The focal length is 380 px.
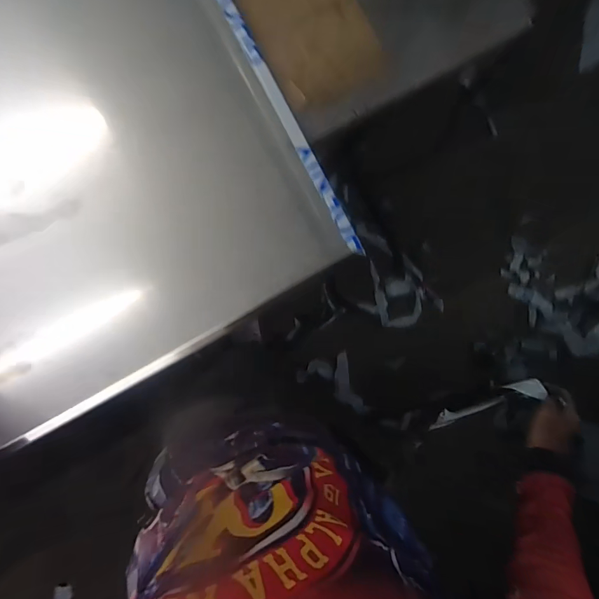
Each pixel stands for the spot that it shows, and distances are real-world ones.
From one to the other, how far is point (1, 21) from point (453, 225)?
54.44 inches

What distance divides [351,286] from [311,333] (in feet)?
0.747

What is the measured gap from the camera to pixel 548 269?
1532mm

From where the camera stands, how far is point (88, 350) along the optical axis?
24.75 inches

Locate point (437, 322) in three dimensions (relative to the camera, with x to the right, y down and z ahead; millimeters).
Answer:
(536, 88, 1482)

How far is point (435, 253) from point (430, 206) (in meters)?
0.180

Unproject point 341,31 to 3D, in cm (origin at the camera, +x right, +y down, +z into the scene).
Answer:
(6.6, -42.6, 60.8)

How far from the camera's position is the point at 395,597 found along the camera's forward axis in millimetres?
257

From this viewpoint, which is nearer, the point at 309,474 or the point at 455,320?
the point at 309,474

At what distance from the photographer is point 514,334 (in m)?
1.499

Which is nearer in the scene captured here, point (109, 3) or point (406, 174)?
point (109, 3)

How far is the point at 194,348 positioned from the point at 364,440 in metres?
1.030

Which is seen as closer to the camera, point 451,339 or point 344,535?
point 344,535

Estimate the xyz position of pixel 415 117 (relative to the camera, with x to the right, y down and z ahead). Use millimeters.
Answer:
(392, -615, 1289)

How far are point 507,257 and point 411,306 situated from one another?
44.3 centimetres

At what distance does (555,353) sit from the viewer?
1.546 meters

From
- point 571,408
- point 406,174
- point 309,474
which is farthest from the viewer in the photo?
point 406,174

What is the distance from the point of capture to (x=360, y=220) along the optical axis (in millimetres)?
1448

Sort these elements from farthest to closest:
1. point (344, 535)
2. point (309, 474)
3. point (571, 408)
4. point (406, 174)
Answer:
point (406, 174) > point (571, 408) > point (309, 474) > point (344, 535)

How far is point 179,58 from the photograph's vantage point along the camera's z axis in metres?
0.616

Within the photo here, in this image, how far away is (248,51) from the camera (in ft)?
1.818

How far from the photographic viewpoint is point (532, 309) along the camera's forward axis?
1.515 metres

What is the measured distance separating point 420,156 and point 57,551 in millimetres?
1879
